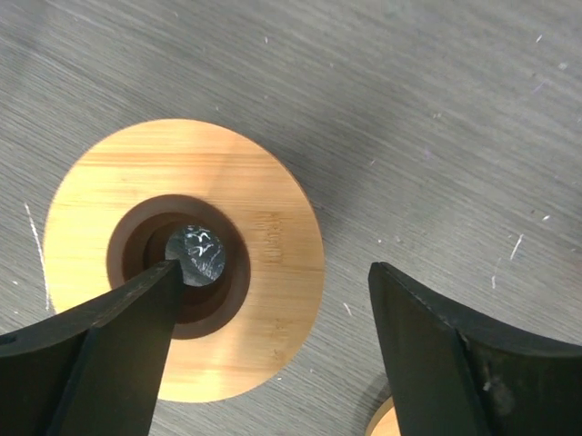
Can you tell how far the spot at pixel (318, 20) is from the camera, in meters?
Approximately 0.246 m
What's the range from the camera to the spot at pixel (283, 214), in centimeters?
Approximately 15.4 cm
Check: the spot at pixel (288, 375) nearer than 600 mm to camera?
Yes
